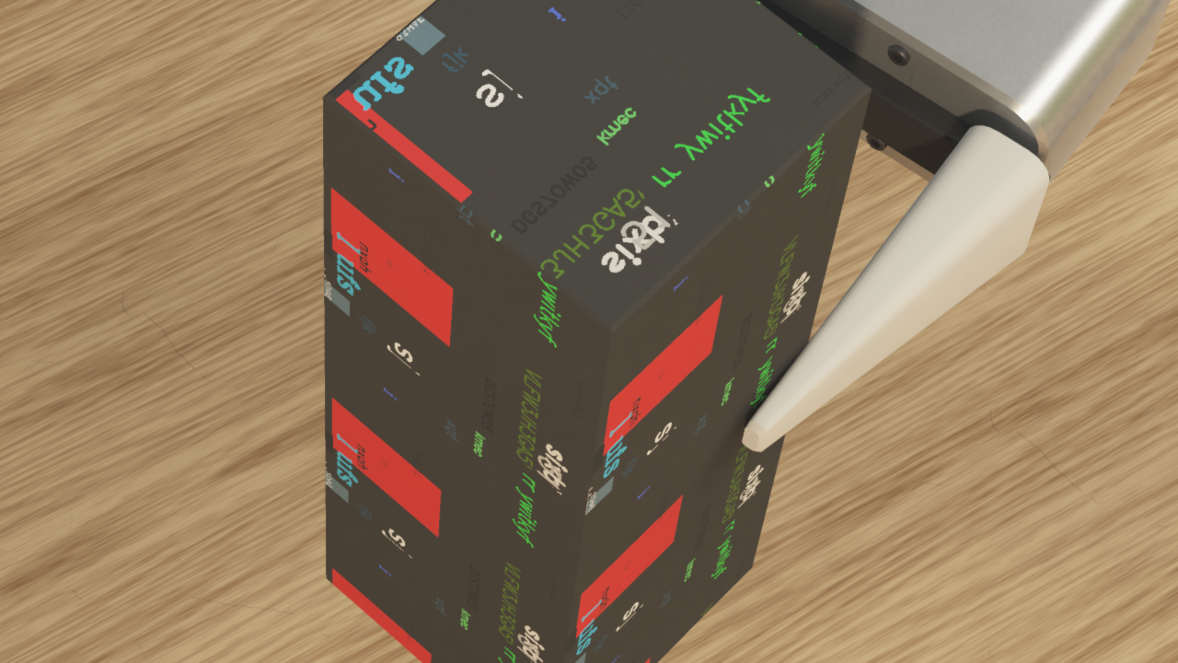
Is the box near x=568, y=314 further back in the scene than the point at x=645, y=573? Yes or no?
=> No
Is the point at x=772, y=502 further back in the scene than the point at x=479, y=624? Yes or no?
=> Yes
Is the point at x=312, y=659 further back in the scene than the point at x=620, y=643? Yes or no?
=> Yes
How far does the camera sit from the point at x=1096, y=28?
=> Maybe 716 millimetres.
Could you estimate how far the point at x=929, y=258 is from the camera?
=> That's 694 millimetres.
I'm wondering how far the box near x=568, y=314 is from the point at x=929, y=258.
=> Just about 129 millimetres.
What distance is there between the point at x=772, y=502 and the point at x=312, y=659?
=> ~153 millimetres
